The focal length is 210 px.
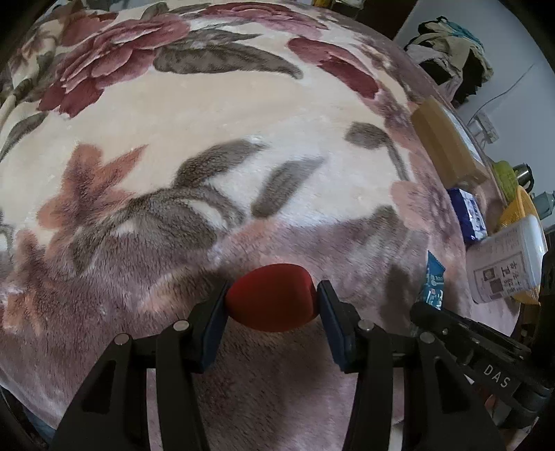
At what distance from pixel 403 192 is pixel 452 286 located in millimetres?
141

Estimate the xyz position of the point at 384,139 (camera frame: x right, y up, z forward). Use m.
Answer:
(0.154, 0.131, 0.259)

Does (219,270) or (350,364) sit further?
(219,270)

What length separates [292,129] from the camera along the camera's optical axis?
0.732ft

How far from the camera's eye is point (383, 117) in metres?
0.280

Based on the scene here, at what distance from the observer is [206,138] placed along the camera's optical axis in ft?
0.658

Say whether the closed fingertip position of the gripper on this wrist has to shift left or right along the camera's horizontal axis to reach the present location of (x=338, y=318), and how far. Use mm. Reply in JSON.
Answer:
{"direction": "right", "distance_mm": 26}

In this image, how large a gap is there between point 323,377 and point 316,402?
2.4cm

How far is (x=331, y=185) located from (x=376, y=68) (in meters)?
0.400

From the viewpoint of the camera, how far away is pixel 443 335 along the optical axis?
0.344ft

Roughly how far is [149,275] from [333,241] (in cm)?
17.0

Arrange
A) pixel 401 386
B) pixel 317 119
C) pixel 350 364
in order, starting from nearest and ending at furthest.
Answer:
1. pixel 350 364
2. pixel 401 386
3. pixel 317 119

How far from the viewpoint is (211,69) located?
0.850ft

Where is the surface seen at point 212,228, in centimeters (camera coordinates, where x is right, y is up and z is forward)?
(-5.4, 0.2, 17.4)

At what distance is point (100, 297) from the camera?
0.457 feet

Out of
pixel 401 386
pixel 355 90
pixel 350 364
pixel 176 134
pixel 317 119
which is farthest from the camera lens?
pixel 355 90

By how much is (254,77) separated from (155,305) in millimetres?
312

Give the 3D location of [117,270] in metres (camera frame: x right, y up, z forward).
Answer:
(-0.139, -0.034, 0.147)

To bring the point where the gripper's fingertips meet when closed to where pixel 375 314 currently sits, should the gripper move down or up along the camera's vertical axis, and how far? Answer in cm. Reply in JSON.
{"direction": "down", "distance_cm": 4.7}

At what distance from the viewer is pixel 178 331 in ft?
0.235

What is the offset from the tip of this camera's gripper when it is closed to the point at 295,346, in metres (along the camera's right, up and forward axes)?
(0.016, -0.063, 0.033)

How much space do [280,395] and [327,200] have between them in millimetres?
186

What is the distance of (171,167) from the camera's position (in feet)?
0.605

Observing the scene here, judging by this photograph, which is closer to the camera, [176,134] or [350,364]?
[350,364]

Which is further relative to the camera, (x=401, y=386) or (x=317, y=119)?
(x=317, y=119)

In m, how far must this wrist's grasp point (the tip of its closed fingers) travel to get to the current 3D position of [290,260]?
0.060

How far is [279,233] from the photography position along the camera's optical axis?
0.621 feet
